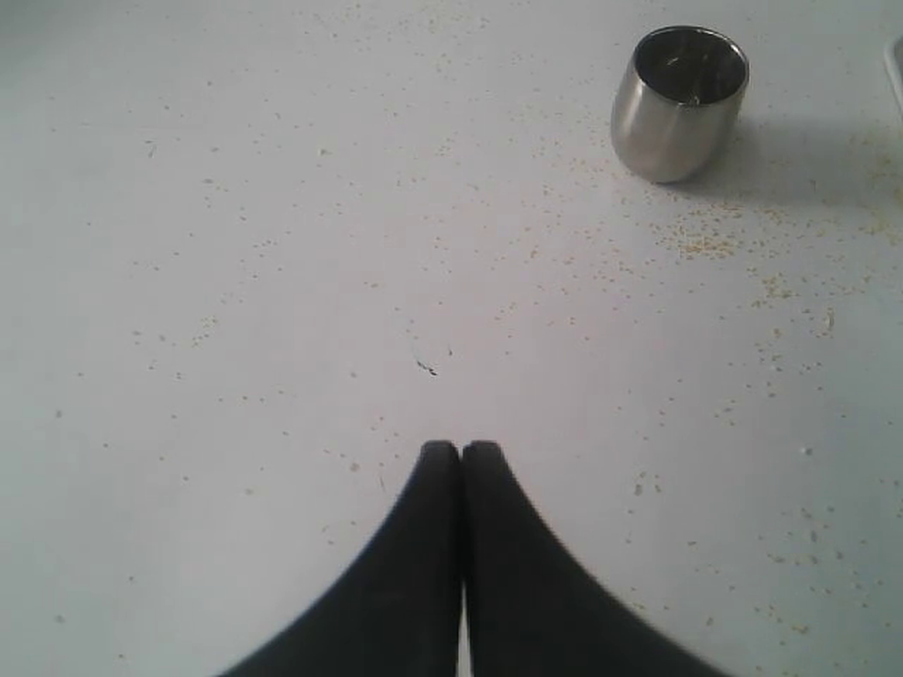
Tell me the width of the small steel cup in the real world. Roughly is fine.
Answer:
0.07 m
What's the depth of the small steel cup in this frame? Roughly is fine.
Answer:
0.45 m
